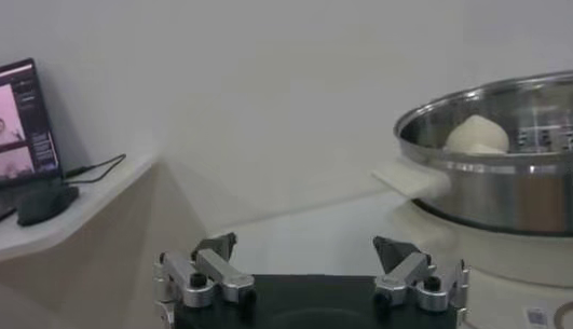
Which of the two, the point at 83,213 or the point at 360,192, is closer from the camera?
the point at 83,213

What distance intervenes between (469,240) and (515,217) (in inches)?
2.22

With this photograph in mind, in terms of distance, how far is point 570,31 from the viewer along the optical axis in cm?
64.5

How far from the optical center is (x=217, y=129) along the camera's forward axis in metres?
0.753

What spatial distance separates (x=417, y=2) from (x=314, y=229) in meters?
0.472

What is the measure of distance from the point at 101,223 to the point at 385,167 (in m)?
0.708

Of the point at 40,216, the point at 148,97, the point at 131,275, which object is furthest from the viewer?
the point at 131,275

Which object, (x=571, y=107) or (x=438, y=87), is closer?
(x=571, y=107)

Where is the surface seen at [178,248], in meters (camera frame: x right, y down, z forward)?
(-0.254, 0.198, 0.845)

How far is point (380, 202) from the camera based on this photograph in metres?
0.723

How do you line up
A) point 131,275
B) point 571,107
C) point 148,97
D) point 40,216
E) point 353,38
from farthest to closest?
point 131,275 > point 148,97 > point 353,38 > point 40,216 > point 571,107

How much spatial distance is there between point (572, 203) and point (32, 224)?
25.67 inches

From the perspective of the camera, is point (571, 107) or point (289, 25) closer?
point (571, 107)

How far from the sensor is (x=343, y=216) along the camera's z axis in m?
0.713

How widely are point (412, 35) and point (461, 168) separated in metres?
0.437

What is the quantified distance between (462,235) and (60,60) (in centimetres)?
79.9

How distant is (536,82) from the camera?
18.50 inches

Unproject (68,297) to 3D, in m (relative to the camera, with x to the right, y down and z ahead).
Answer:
(-0.548, 0.333, 0.903)

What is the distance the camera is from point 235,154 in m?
0.767

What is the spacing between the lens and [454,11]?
648 millimetres

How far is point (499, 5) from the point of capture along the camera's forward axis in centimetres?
63.7

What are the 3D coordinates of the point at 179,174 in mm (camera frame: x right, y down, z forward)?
(-235, 21, 788)

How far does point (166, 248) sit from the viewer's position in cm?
84.7
